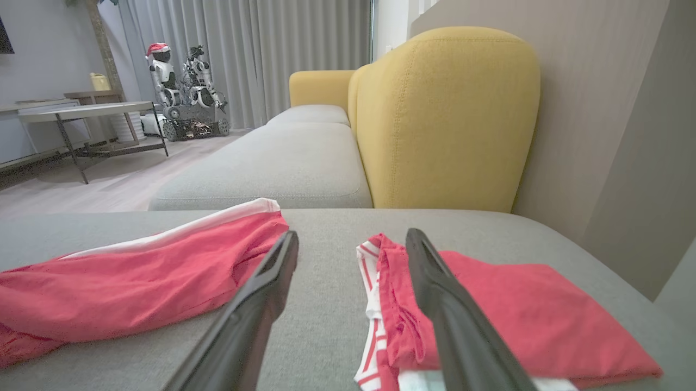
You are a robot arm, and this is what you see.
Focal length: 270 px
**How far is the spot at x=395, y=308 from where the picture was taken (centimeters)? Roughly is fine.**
24

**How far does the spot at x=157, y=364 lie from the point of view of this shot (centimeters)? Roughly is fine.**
21

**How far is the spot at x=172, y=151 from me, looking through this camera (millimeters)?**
2486

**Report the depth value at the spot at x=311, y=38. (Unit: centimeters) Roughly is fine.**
320

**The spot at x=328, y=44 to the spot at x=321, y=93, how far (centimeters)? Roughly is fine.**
104

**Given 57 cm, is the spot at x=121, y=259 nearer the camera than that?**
yep

